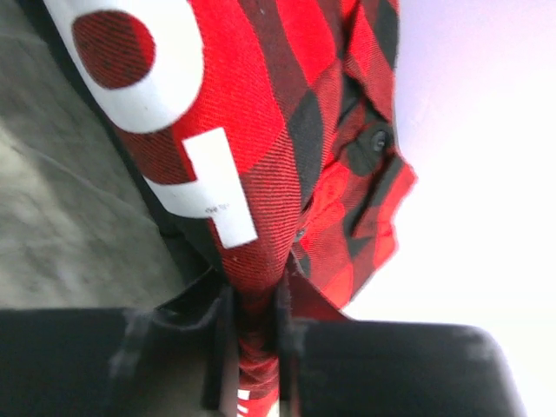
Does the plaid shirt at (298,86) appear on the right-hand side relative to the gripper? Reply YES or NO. YES
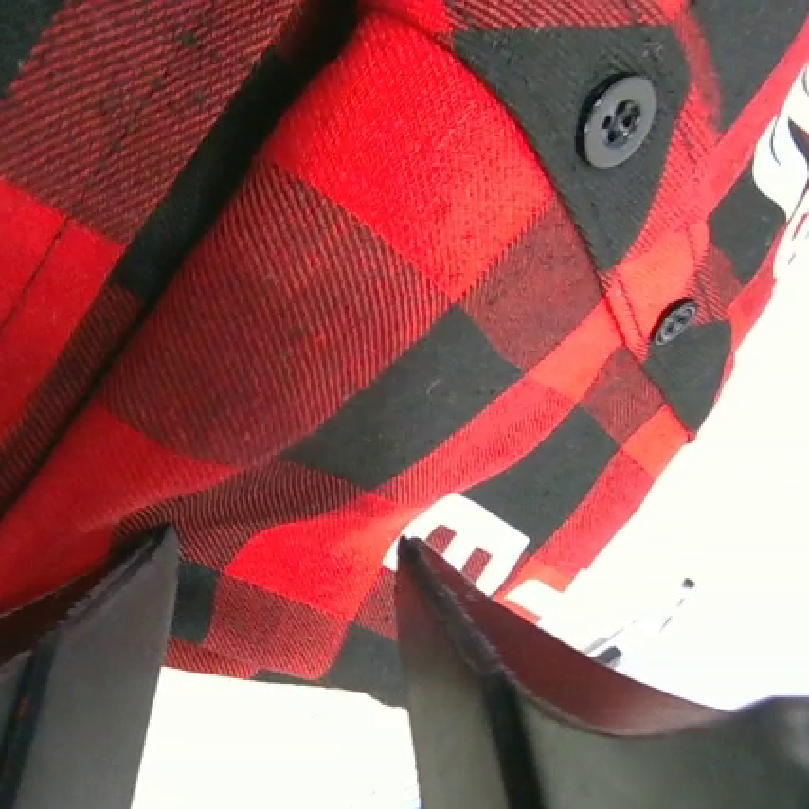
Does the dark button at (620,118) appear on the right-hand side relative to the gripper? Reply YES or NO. YES
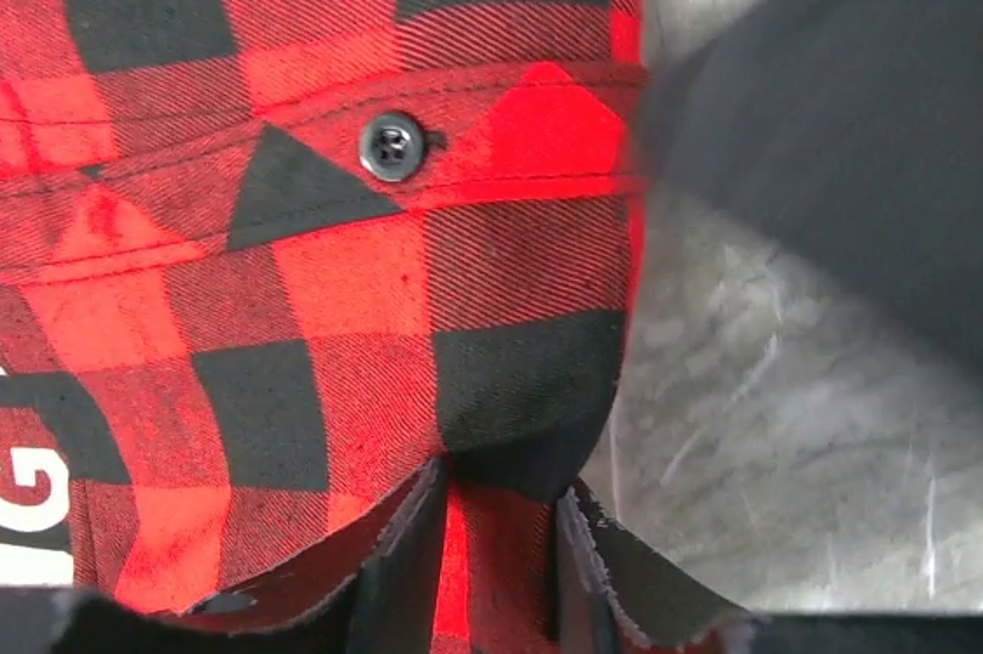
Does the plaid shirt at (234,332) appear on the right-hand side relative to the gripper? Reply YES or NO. NO
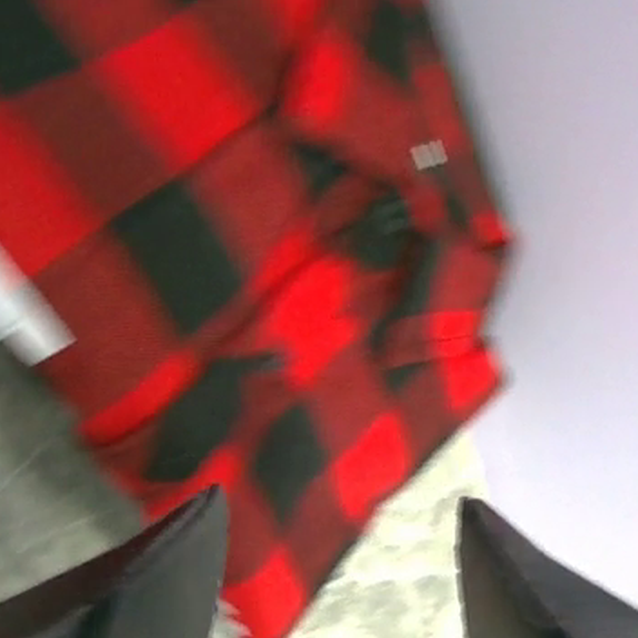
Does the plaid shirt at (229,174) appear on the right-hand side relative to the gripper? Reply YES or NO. NO
